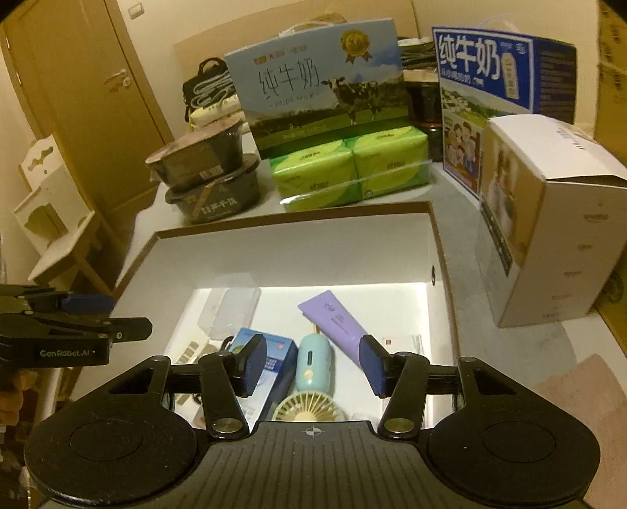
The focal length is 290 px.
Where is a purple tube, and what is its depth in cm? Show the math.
Pixel: (323, 310)
Endpoints: (328, 337), (350, 314)
Apparent size = √((350 − 328)² + (337 − 314)²) = 32 px
Real size ≈ 3.4 cm
Depth = focal length × real size ÷ apparent size = 290 × 3.4 ÷ 32 = 30.8 cm
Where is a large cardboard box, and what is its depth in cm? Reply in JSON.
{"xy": [551, 237], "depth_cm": 17.6}
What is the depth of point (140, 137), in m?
1.400
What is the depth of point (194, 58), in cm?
113.2
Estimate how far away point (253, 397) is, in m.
0.245
